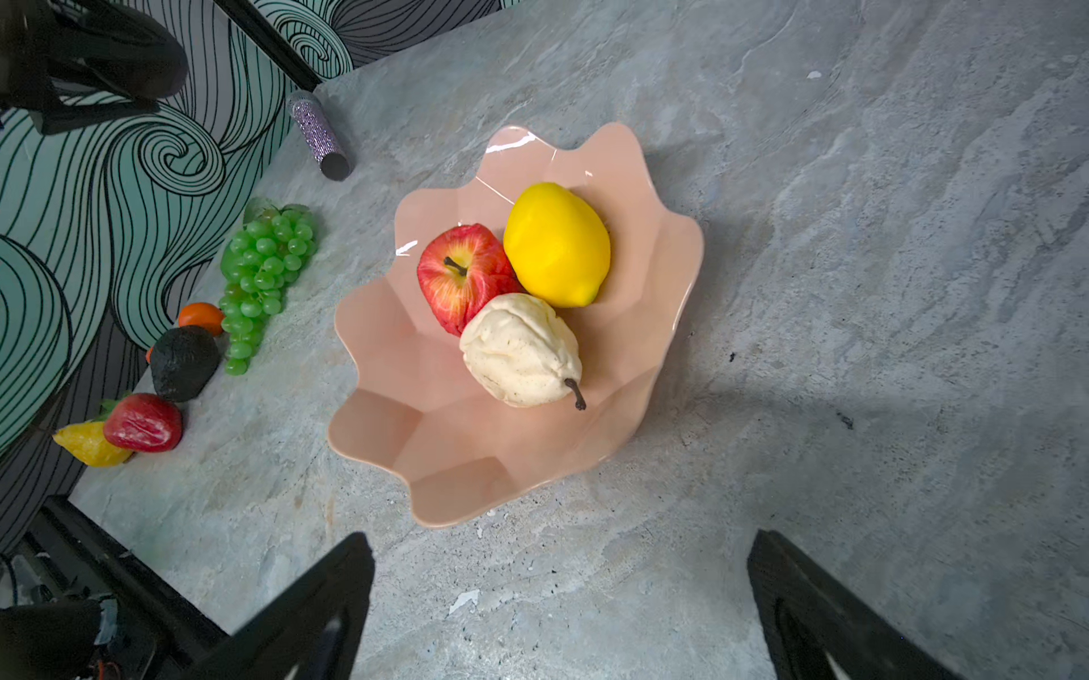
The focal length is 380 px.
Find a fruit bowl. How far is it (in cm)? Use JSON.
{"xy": [471, 449], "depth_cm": 23.3}
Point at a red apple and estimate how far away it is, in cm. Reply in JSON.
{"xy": [463, 272], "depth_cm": 24.1}
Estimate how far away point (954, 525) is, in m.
0.16
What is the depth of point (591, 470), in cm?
22.9
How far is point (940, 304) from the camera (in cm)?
19.1
